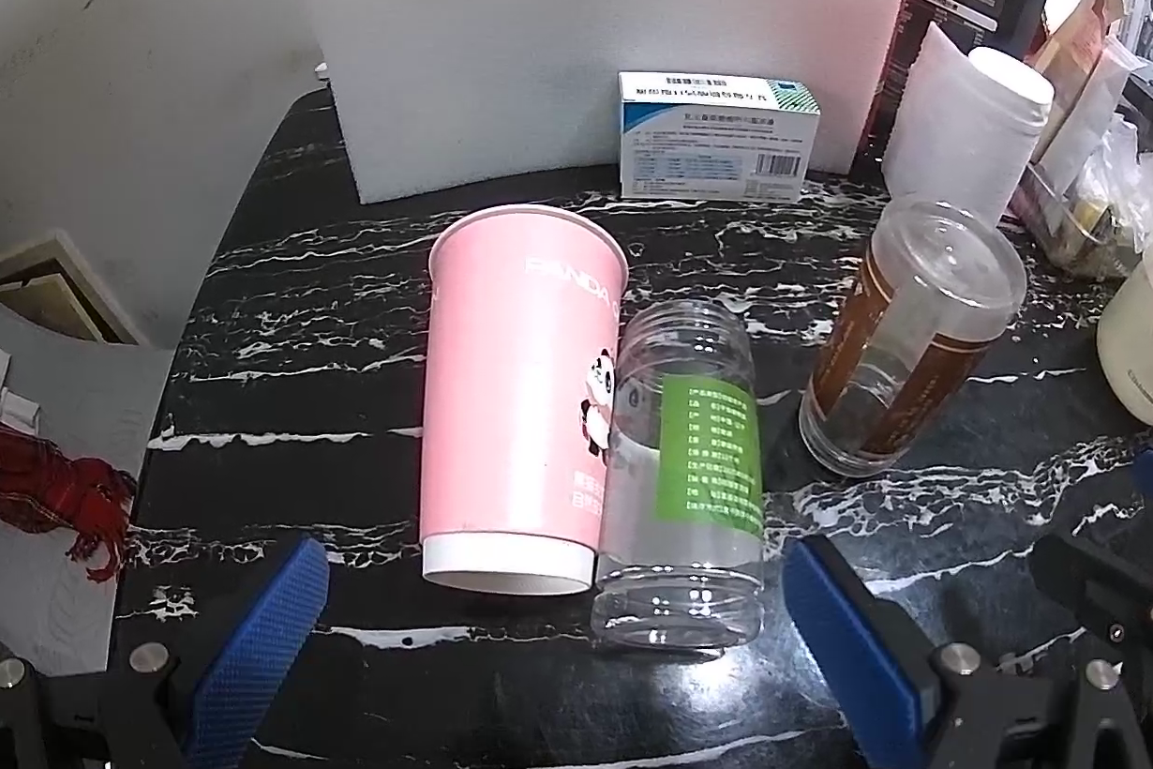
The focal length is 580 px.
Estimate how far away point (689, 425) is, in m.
0.193
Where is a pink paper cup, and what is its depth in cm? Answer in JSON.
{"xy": [523, 324], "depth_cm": 20.5}
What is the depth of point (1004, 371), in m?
0.265
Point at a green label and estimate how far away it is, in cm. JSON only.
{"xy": [711, 451], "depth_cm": 18.8}
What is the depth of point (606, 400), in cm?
21.2
